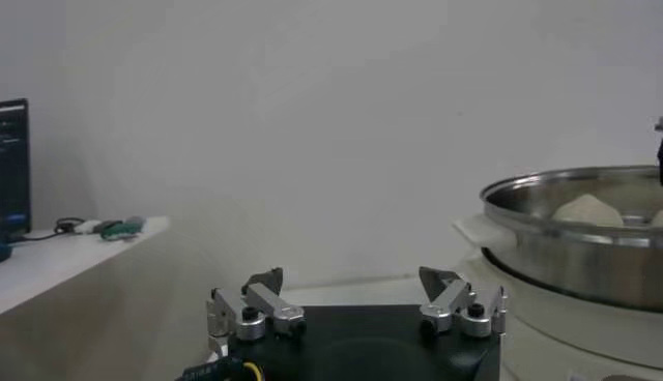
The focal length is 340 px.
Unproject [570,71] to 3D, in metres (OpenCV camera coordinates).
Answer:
(0.441, -0.228, 0.630)

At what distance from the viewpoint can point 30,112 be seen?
695 millimetres

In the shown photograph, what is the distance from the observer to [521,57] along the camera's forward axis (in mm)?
631

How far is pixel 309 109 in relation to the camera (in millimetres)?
670

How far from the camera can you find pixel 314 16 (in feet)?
2.085

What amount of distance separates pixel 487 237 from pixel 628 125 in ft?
1.669

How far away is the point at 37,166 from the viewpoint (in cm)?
71.7

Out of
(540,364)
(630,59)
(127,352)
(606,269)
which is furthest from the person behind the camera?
(127,352)

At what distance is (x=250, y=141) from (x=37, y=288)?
0.412 m

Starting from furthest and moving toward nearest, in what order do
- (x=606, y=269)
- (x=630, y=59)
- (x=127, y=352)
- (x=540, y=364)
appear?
(x=127, y=352)
(x=630, y=59)
(x=540, y=364)
(x=606, y=269)

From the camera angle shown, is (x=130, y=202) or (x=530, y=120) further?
(x=130, y=202)

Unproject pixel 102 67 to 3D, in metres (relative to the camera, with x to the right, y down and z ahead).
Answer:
(-0.465, -0.251, 0.672)

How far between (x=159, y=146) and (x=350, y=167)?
39.8 centimetres

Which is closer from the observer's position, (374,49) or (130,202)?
(374,49)

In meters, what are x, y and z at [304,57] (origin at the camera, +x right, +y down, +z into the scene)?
(-0.059, -0.261, 0.651)

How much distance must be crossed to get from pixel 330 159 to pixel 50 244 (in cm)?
48.6

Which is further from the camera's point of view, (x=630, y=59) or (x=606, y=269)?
(x=630, y=59)

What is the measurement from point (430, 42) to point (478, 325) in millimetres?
603

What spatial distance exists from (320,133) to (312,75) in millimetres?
112

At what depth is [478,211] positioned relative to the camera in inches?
27.37

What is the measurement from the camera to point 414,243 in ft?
2.349

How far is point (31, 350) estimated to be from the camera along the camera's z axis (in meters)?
0.811

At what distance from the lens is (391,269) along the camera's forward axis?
730 millimetres
